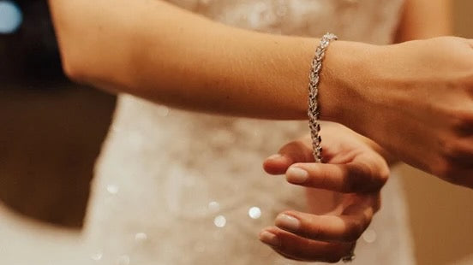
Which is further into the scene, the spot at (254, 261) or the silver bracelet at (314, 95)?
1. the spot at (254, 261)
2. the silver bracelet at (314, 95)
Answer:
1
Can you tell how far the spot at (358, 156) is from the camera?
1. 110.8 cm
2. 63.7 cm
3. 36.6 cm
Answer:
2
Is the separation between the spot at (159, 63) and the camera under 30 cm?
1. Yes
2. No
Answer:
2
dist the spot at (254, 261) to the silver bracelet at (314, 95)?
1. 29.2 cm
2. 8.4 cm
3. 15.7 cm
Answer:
1
